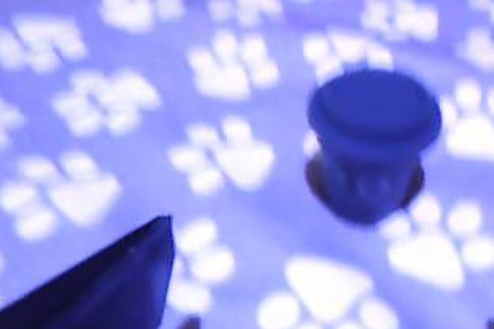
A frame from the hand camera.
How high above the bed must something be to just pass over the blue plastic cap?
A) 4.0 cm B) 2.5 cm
A)
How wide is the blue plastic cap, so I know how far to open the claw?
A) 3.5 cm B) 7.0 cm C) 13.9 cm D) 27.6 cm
A)
